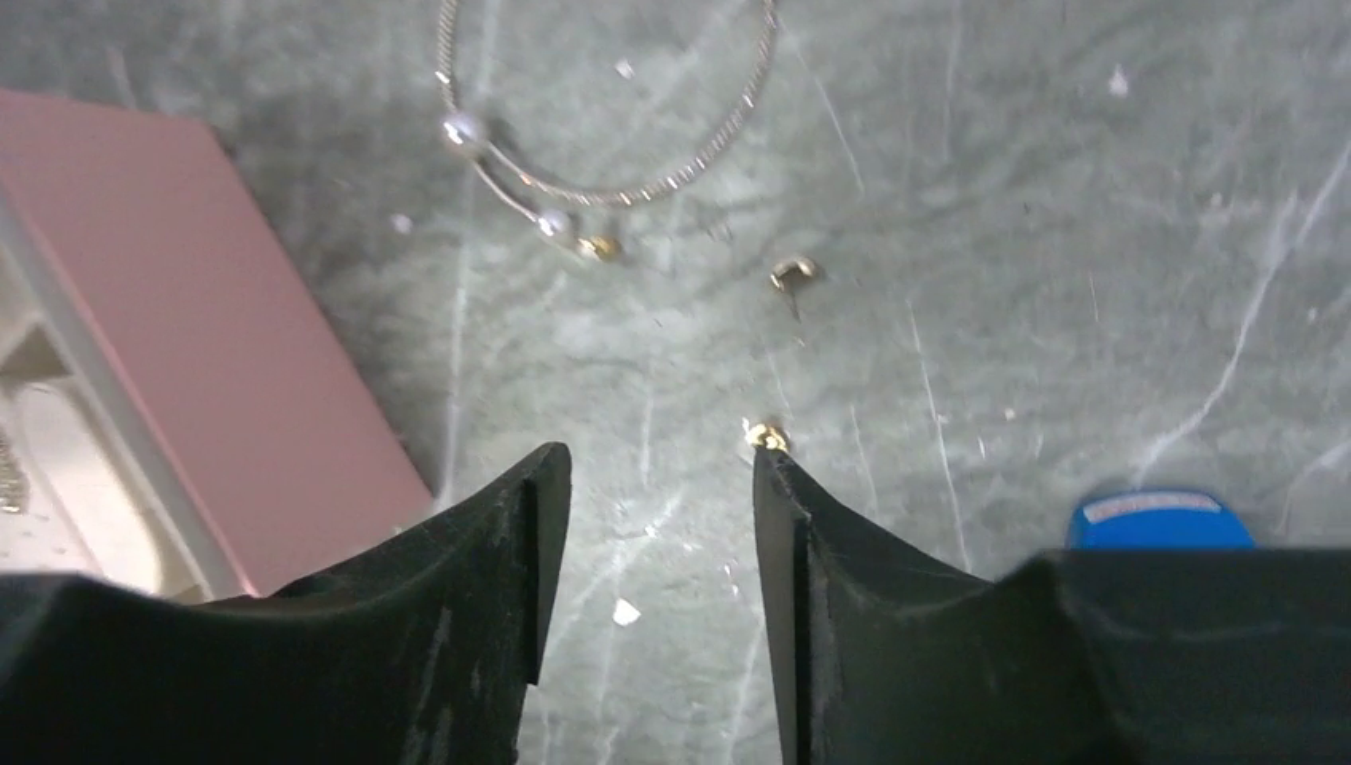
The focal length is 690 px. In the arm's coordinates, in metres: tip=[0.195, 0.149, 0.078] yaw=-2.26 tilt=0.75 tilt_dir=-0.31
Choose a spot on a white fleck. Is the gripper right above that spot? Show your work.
White fleck: pixel (626, 614)
Where the gripper would land: (746, 399)
Gap right in the image ≈ -0.042 m
Gap up in the image ≈ -0.081 m
Image right, in the arm's axes = (cos(yaw), sin(yaw)) = (cos(-2.26), sin(-2.26)) = (-0.636, -0.772)
Image up, in the arm's axes = (-sin(yaw), cos(yaw)) = (0.772, -0.636)
Move = gap right * image right + gap up * image up = -0.042 * (-0.636, -0.772) + (-0.081) * (0.772, -0.636) = (-0.036, 0.084) m
Target = tip + move = (0.195, 0.149) + (-0.036, 0.084) = (0.159, 0.233) m
Length of the move = sqrt((-0.036)^2 + 0.084^2) = 0.091 m
Lined up (within 0.02 m)? 0.091 >= 0.02, so no
